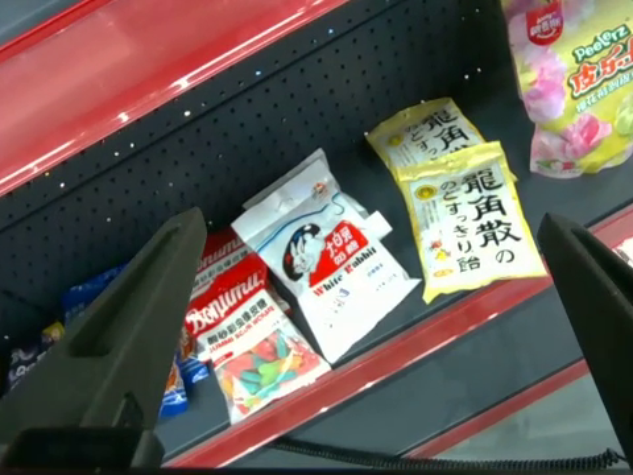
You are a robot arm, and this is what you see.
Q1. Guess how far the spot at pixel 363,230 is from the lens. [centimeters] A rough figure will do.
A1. The spot at pixel 363,230 sits about 52 centimeters away.

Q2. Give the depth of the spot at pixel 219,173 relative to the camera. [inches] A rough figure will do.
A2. That's 24 inches.

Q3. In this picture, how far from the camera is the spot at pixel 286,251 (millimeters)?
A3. The spot at pixel 286,251 sits about 534 millimeters away.

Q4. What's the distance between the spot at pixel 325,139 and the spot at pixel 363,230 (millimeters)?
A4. Around 173 millimeters.

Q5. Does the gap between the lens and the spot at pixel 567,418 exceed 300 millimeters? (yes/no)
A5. yes

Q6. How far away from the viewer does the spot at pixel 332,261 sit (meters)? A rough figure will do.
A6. Looks like 0.52 meters.

